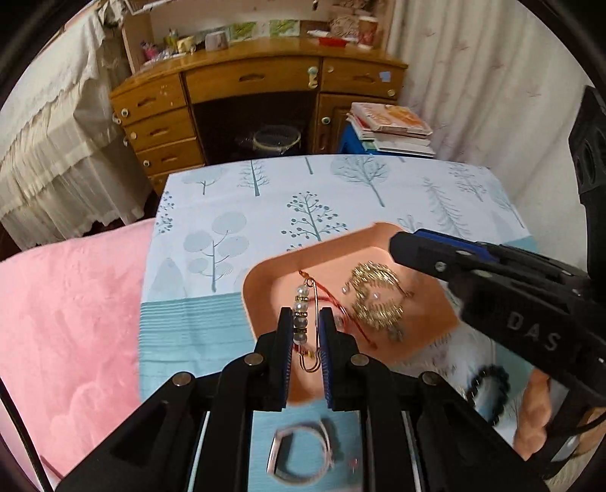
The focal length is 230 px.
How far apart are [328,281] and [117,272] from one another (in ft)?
1.398

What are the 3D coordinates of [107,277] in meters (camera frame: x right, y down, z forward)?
(-0.405, 0.043, 0.361)

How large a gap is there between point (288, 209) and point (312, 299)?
12.1cm

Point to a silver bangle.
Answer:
[299,454]

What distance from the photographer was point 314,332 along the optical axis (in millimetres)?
215

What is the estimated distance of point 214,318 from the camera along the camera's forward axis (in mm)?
223

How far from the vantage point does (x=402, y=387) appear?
66 mm

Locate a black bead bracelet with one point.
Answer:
[489,390]

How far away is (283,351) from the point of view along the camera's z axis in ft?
0.279

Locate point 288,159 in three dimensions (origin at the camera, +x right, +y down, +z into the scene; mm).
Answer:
(-21, -152, 340)

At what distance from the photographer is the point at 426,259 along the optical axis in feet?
0.346

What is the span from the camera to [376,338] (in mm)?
214

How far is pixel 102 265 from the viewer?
14.73 inches

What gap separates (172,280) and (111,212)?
3.714 feet

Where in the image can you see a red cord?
(341, 307)

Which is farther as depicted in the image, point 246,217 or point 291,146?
point 291,146

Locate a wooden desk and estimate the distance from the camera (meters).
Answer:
[258,95], 0.736 meters

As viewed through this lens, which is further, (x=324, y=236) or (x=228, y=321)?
(x=324, y=236)

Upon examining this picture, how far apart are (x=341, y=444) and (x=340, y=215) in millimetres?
261

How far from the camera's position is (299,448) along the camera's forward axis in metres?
0.164

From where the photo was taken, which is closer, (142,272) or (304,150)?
(142,272)

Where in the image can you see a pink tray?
(273,273)

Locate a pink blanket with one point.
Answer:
[68, 322]
